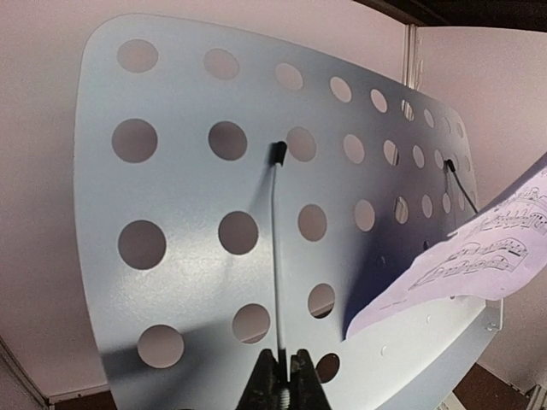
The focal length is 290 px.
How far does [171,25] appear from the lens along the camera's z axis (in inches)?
4.30

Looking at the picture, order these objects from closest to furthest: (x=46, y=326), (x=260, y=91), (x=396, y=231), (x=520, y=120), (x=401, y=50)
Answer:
(x=260, y=91), (x=396, y=231), (x=46, y=326), (x=520, y=120), (x=401, y=50)

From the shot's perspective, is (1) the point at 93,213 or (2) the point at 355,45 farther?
(2) the point at 355,45

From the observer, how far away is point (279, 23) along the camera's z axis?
521mm

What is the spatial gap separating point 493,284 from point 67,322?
749 millimetres

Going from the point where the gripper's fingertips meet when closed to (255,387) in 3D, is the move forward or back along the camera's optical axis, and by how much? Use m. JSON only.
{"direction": "back", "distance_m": 0.025}

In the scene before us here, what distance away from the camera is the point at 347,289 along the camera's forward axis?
157 mm

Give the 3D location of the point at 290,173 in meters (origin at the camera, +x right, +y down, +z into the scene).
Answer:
(0.005, -0.020, 0.141)

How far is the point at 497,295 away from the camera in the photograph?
21.3cm

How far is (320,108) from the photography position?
0.522ft

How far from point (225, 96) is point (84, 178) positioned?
0.072 metres

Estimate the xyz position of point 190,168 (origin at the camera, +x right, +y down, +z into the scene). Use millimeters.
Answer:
(-37, -18, 111)

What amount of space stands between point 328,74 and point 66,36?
0.455m

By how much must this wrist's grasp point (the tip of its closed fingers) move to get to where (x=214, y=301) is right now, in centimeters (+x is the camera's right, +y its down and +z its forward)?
(-2.8, -1.7, 1.9)

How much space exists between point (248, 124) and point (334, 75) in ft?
0.262

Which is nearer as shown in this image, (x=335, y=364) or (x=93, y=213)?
(x=93, y=213)

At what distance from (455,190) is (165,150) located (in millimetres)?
278

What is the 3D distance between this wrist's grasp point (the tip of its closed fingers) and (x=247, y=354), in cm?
3.2

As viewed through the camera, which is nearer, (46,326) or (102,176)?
(102,176)

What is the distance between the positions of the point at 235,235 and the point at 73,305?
598mm

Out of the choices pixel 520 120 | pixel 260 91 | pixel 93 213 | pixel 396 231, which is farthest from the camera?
pixel 520 120

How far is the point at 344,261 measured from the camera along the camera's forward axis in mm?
157

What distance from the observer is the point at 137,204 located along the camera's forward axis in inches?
3.86

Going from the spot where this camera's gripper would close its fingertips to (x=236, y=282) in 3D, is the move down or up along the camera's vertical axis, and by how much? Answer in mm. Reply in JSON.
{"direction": "up", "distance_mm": 24}

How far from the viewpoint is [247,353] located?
0.391ft

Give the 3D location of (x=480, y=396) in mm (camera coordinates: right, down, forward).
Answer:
(549, 502, 548)

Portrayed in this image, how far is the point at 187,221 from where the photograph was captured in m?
0.109
